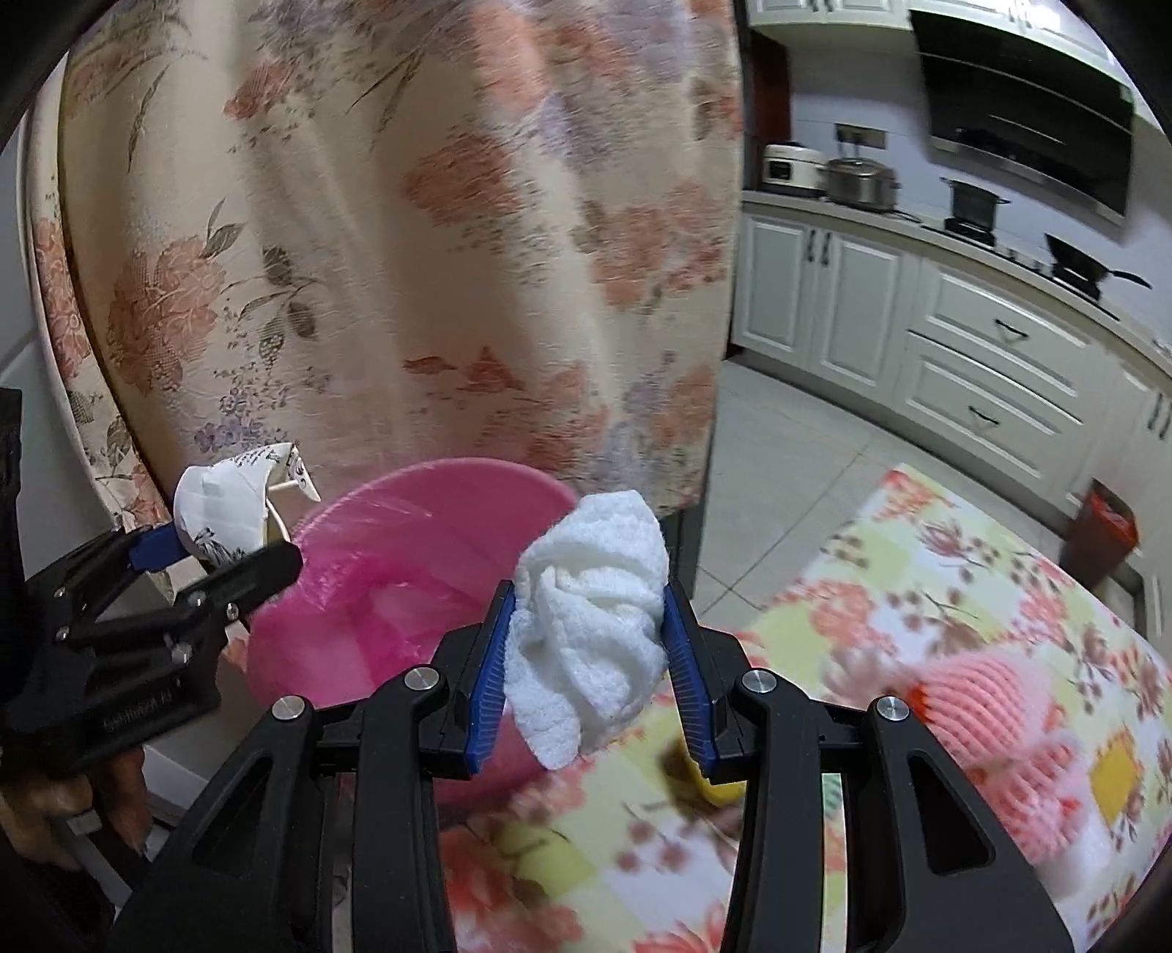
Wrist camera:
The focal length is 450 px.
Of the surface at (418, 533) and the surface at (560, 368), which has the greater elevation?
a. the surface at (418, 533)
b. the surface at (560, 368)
b
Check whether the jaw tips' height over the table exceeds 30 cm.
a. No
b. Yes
a
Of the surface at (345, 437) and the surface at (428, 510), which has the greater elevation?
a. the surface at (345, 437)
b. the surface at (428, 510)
a
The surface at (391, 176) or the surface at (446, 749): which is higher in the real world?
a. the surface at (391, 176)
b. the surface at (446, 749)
a
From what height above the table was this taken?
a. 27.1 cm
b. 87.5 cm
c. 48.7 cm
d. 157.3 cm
a
